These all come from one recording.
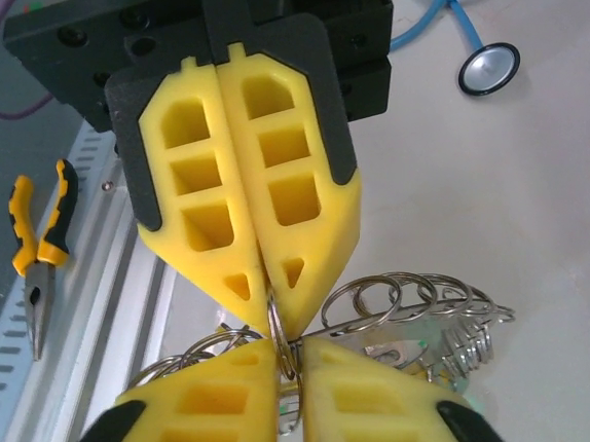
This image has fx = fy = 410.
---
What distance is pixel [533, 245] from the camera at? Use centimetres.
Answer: Estimated at 25.6 cm.
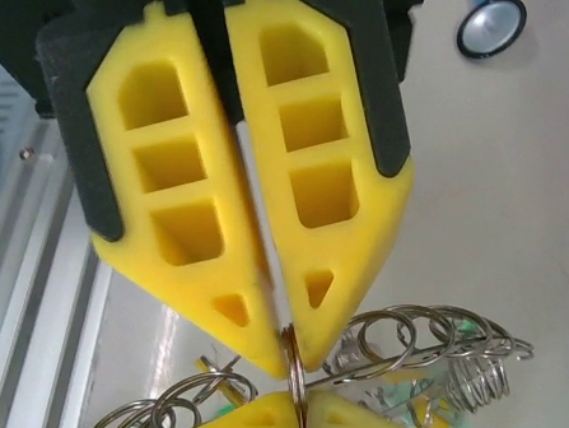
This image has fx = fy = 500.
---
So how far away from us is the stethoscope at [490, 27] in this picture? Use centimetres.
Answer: Estimated at 33.2 cm.
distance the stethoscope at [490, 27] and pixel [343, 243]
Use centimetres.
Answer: About 30.7 cm, straight-line.
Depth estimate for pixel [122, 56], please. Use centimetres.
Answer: Somewhere near 8.8 cm.
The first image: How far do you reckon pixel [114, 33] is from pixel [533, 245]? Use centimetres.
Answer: 25.9 cm
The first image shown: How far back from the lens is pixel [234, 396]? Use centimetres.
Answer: 7.2 cm, roughly.
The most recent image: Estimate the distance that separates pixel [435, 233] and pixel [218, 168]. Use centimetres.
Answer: About 21.9 cm.
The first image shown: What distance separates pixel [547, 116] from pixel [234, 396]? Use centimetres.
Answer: About 32.4 cm.
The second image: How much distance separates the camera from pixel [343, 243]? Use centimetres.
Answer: Its depth is about 8.3 cm.
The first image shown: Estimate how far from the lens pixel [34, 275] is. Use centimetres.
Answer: Close to 27.5 cm.
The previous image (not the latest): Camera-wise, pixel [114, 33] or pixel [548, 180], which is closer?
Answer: Pixel [114, 33], by the look of it.
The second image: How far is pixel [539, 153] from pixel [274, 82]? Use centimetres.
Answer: About 25.9 cm.
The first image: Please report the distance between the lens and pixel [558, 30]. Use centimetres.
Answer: Around 34.4 cm.
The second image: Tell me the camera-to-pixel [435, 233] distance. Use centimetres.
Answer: It's roughly 28.0 cm from the lens.
